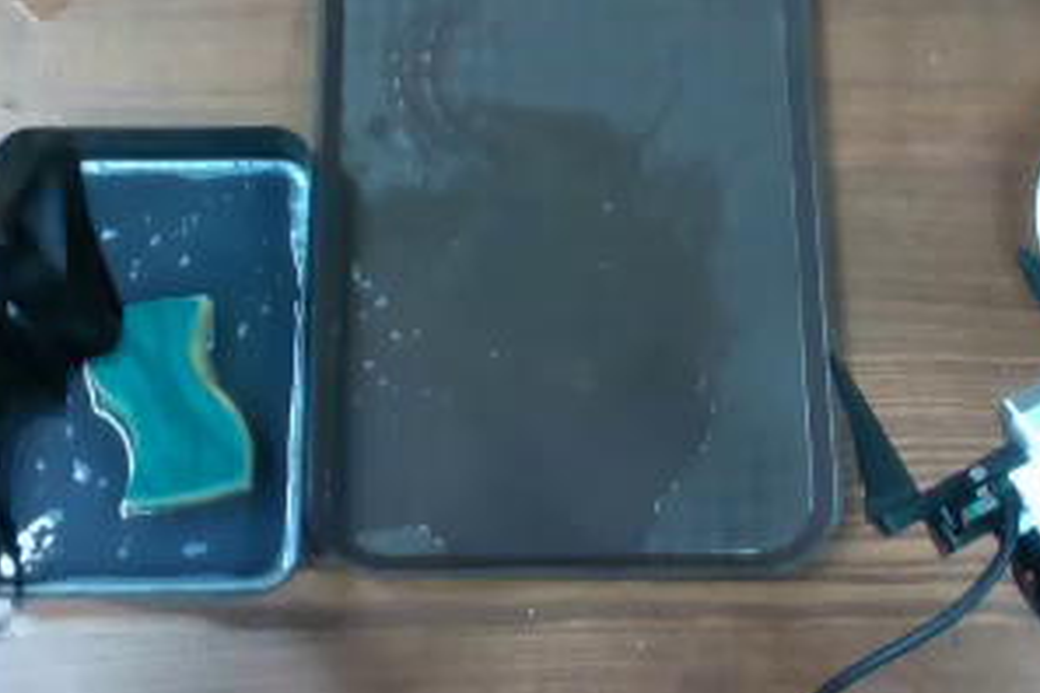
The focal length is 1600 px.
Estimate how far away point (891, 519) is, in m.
0.681
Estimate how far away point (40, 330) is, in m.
0.576
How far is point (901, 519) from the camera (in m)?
0.680
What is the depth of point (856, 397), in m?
0.714
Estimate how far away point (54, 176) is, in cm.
60.5
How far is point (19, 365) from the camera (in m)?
0.561
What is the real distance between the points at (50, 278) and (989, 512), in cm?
39.3
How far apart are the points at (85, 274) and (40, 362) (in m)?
0.040
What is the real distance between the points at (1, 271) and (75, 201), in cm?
5.8
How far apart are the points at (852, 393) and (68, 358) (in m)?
0.341
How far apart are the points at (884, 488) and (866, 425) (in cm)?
3.1
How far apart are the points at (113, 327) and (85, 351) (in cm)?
1.5
